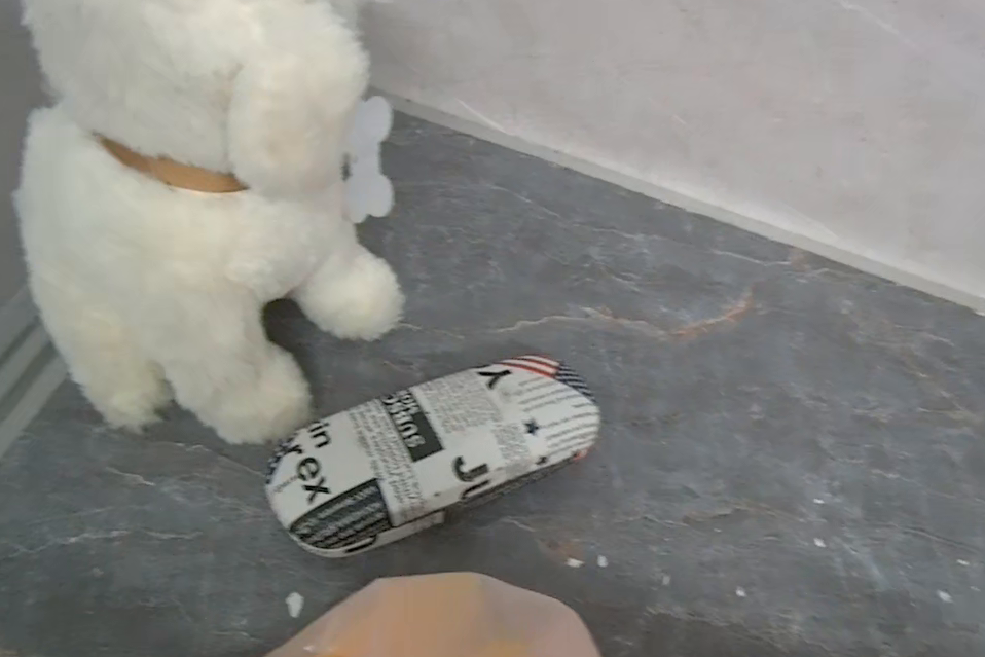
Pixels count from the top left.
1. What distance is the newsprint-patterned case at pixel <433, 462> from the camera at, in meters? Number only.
0.310
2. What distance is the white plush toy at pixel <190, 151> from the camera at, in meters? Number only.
0.237
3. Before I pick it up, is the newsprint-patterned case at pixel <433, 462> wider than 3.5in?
no
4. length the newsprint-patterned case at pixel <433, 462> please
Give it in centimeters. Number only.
15.6
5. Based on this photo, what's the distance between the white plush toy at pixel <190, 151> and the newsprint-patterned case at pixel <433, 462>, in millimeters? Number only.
145
